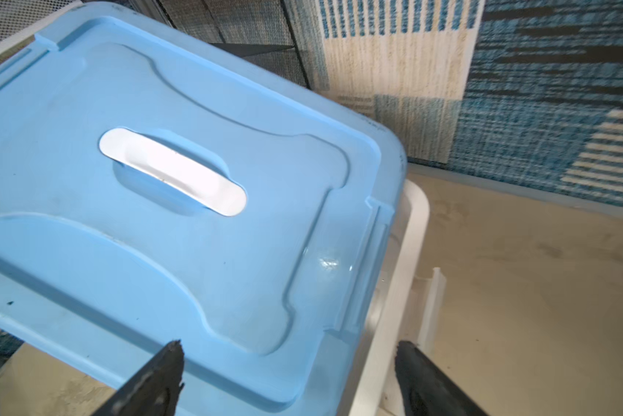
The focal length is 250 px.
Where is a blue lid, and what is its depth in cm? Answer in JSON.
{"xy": [84, 254], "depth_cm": 15.7}
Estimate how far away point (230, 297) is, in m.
0.16
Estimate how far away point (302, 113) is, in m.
0.21
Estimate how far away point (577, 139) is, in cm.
30.5
